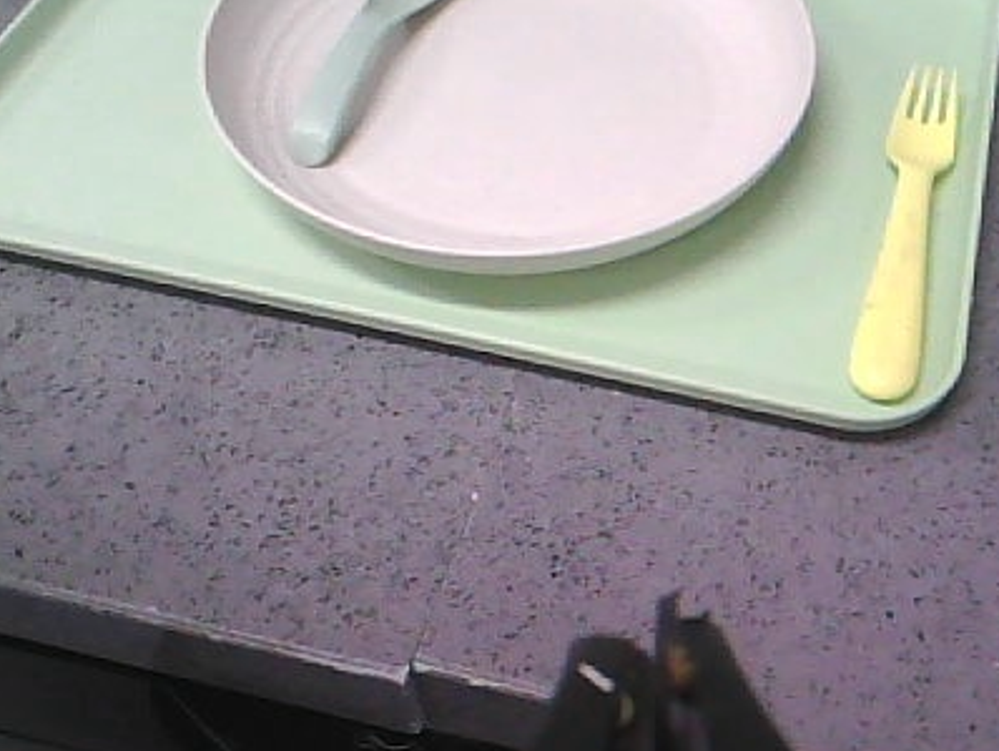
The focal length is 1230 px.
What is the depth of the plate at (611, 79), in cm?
44.6
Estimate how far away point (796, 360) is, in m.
0.406
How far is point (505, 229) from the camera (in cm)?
44.0
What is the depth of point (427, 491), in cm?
37.6
